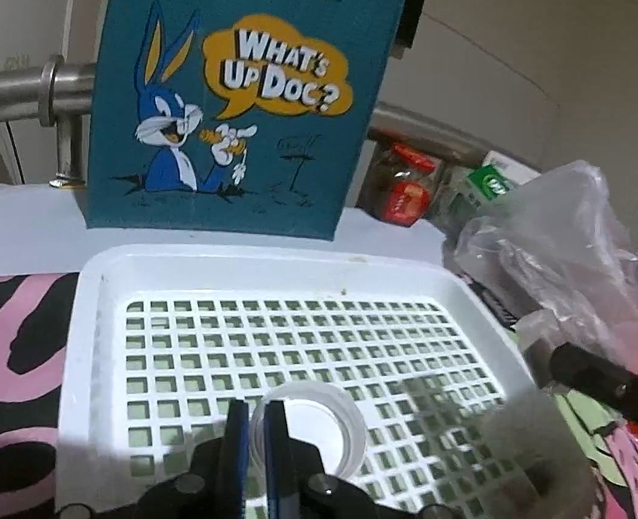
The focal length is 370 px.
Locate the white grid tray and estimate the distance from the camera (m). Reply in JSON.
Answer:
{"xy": [91, 340], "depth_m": 0.155}

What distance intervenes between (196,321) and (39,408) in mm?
111

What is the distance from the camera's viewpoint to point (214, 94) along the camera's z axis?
0.984ft

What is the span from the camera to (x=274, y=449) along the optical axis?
8.6cm

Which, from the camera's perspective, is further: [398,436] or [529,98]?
[529,98]

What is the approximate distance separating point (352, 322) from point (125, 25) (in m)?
0.295

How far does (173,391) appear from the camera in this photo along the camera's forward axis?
6.87 inches

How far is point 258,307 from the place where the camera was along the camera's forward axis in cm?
25.2

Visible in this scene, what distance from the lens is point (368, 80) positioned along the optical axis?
33.9cm

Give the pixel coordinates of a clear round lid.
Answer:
(316, 425)

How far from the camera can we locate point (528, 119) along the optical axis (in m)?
1.999

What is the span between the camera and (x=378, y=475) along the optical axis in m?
0.172

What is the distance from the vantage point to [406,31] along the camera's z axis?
139.3 centimetres

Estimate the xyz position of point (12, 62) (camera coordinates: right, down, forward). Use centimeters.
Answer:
(-42.3, -32.1, 35.2)

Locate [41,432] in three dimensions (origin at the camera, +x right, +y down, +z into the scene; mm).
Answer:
(-137, 84, 133)

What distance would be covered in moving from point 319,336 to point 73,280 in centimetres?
17.8

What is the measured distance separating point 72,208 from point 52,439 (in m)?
0.254

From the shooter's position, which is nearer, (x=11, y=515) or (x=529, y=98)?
(x=11, y=515)

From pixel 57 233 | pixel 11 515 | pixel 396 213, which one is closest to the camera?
pixel 11 515
